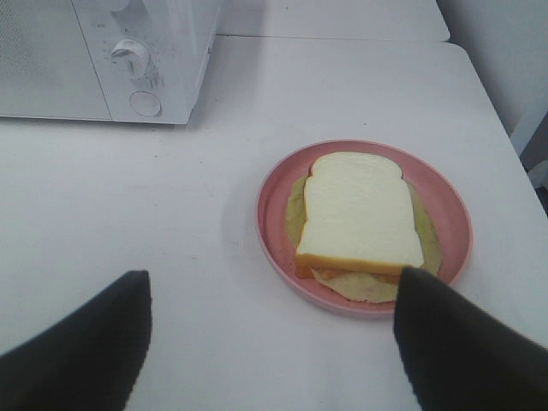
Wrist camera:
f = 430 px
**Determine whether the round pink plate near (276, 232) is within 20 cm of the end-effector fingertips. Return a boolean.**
False

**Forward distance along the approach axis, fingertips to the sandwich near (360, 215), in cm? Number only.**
25.4

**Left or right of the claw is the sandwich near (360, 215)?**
right

